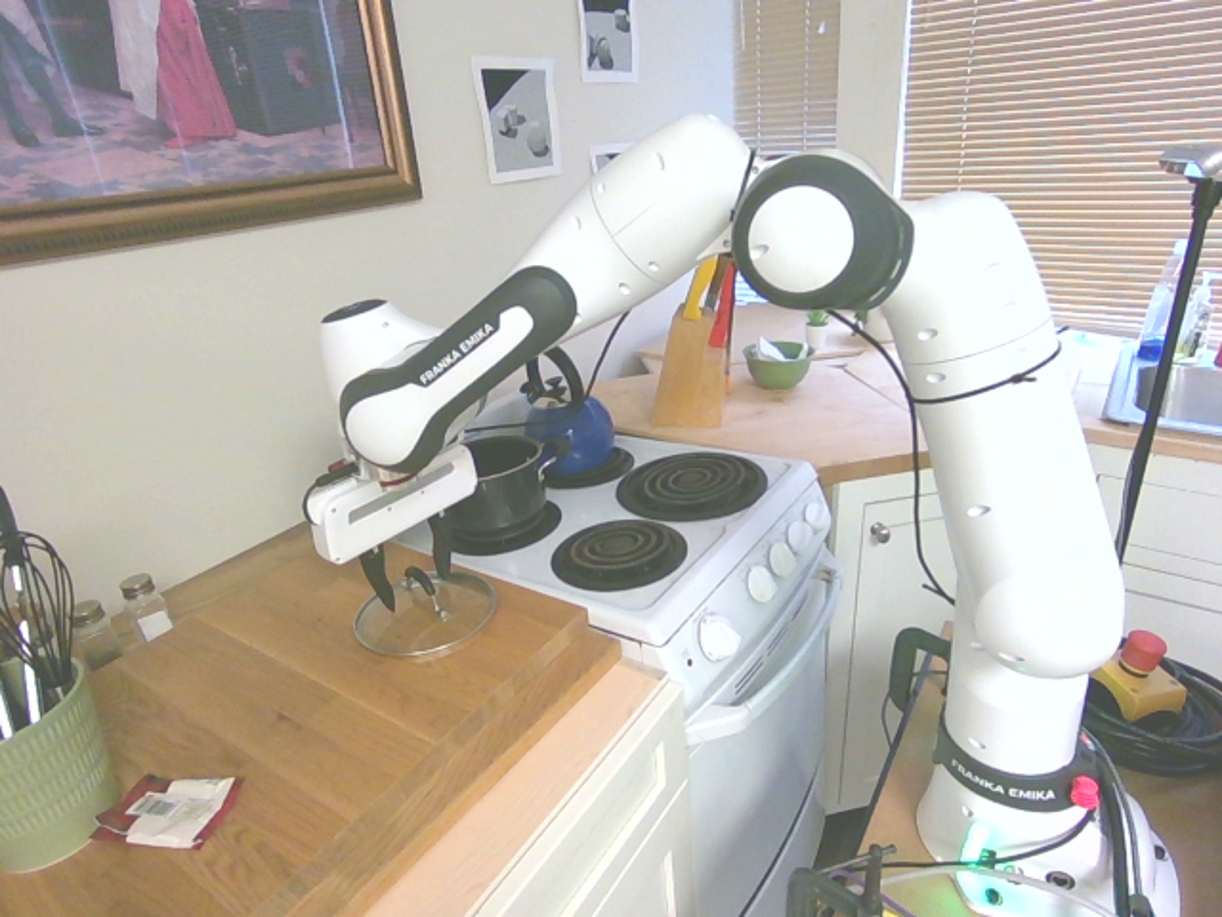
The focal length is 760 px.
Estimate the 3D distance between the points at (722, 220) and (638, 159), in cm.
8.1
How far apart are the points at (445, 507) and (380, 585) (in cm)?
11.6
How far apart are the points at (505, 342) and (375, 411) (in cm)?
13.4
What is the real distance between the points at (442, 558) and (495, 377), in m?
0.359
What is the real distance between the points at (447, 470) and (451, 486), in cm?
1.9
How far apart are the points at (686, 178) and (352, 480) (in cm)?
46.9
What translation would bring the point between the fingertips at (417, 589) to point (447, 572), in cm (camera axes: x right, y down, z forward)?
3.3, -1.8, 1.6
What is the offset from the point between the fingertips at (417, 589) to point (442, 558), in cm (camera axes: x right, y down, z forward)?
2.8, -3.6, 0.8
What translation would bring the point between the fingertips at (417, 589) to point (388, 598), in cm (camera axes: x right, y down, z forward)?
-2.2, 0.4, -4.3
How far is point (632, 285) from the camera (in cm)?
63.0
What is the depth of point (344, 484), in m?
0.803
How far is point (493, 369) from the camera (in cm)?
63.6
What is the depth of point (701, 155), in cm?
57.0
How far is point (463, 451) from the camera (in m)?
0.888
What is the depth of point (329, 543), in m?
0.791
